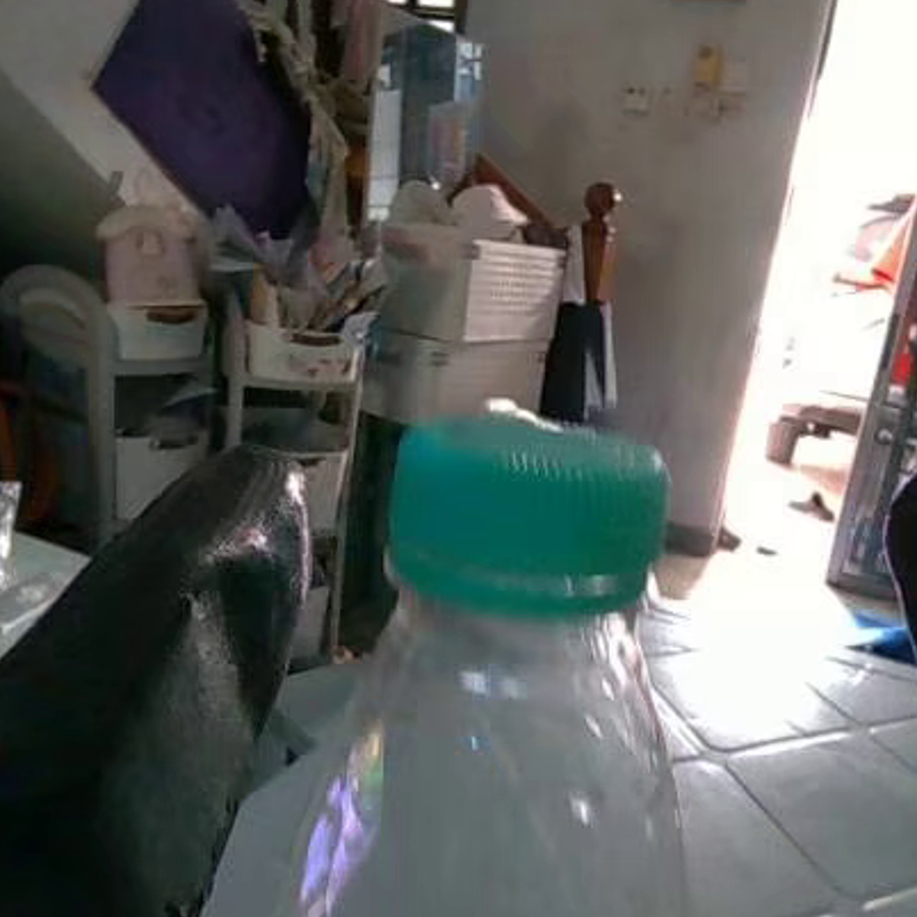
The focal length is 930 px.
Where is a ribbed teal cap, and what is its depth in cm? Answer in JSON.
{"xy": [518, 516], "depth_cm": 8.2}
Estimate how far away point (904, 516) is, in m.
0.098
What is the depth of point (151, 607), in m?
0.069
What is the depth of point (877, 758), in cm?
48.6
